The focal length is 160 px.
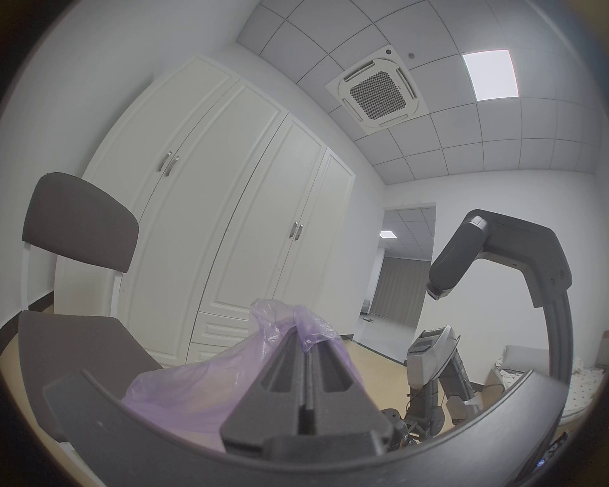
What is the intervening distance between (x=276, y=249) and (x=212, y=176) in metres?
0.537

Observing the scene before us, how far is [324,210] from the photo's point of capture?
1186 millimetres

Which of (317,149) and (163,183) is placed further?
(317,149)

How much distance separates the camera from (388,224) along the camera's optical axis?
4.433m

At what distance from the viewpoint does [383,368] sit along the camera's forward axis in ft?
5.094

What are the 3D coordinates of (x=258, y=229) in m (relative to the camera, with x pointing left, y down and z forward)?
(0.257, -0.083, 0.891)

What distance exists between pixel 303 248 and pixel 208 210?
24.44 inches

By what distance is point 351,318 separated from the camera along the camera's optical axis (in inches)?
96.21

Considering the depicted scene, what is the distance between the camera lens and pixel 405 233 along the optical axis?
453.7cm

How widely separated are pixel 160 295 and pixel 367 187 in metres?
2.852

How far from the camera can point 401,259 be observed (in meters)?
5.934

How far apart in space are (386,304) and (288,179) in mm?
6094

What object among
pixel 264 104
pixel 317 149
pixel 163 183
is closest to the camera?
pixel 163 183

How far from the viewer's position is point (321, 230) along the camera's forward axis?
1.180m

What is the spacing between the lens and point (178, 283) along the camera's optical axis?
2.124 feet

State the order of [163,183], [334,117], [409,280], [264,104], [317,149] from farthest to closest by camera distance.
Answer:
[409,280], [334,117], [317,149], [264,104], [163,183]

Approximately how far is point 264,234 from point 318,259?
45.3 cm

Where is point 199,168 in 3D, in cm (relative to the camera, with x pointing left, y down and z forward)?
(51.3, -37.1, 67.2)

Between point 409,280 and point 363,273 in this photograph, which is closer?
point 363,273

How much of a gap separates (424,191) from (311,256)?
2.489 metres

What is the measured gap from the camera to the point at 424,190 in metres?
2.316

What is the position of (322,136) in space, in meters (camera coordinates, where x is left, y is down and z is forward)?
(-0.232, -1.393, 1.872)

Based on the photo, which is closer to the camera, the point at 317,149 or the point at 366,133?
the point at 317,149
